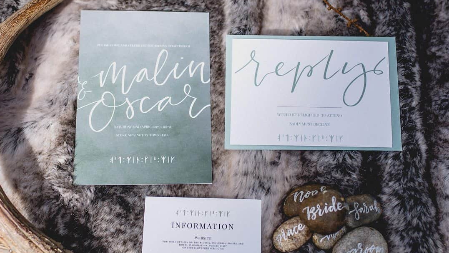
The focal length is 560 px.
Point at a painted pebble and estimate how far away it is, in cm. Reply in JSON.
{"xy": [307, 197], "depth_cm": 53.9}
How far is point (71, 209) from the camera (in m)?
0.543
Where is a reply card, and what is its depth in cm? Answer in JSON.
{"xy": [311, 93], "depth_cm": 57.2}
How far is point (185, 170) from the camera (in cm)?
55.6
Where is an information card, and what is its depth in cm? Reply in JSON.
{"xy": [202, 251], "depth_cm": 54.8}
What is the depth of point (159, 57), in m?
0.580
